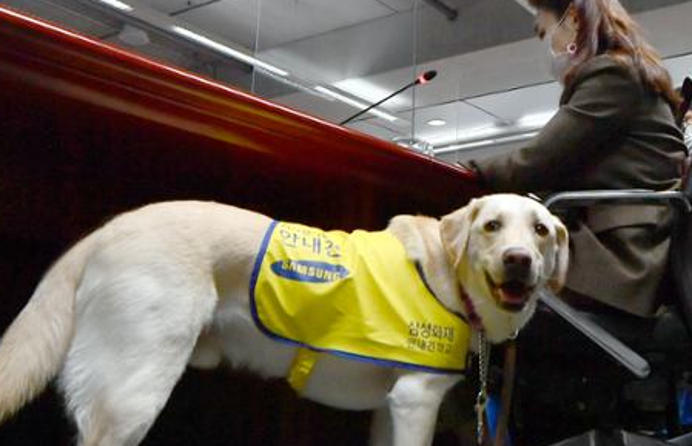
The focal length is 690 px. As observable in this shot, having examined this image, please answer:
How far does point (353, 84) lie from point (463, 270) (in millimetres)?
5747

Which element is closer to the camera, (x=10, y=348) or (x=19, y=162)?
(x=10, y=348)

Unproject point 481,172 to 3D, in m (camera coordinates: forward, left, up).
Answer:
(1.72, -0.34, 0.13)

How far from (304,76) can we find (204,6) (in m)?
1.15

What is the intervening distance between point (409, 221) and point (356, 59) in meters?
5.30

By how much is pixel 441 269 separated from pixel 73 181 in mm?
716

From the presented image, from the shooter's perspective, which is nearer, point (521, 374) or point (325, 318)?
point (325, 318)

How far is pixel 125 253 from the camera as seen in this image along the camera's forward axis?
104 centimetres

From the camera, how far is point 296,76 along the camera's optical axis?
6678mm

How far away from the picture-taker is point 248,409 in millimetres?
1677

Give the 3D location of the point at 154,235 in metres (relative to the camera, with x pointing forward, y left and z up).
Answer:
(1.06, 0.29, -0.02)

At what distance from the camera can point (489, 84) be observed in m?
6.73

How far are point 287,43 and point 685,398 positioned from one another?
455 cm

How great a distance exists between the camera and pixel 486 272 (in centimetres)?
121

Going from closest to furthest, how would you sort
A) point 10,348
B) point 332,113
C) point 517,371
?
point 10,348, point 517,371, point 332,113

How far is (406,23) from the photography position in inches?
242

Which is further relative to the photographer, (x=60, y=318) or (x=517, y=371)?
(x=517, y=371)

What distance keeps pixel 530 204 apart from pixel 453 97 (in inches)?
241

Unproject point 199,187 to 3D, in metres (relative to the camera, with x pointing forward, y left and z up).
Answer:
(1.50, 0.32, 0.08)

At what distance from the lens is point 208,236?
3.61 feet

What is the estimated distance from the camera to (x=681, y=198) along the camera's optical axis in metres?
1.35

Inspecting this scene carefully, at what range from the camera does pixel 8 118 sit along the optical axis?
118 centimetres

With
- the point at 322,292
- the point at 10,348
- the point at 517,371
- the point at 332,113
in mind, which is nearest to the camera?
the point at 10,348
